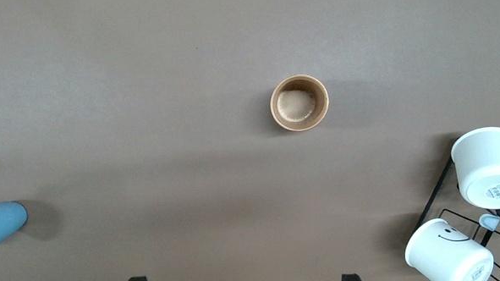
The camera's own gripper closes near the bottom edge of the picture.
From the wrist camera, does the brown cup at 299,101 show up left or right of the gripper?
right
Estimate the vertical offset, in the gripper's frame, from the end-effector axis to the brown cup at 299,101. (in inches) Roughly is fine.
4 up
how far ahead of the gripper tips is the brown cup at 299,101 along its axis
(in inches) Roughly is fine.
17
